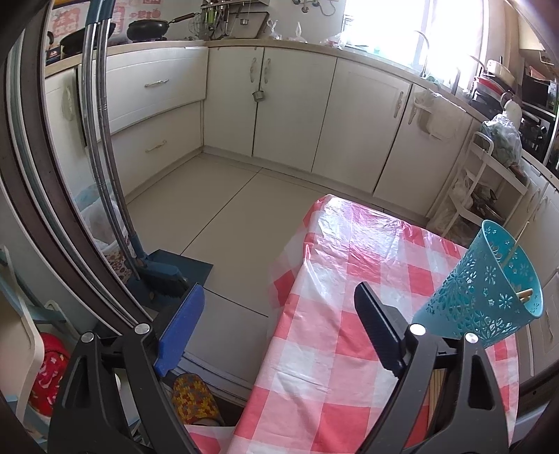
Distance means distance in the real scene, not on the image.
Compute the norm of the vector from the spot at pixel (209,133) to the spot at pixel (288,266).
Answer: about 1.189 metres
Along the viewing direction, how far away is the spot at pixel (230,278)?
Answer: about 0.731 metres
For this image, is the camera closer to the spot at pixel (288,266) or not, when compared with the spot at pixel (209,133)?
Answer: yes
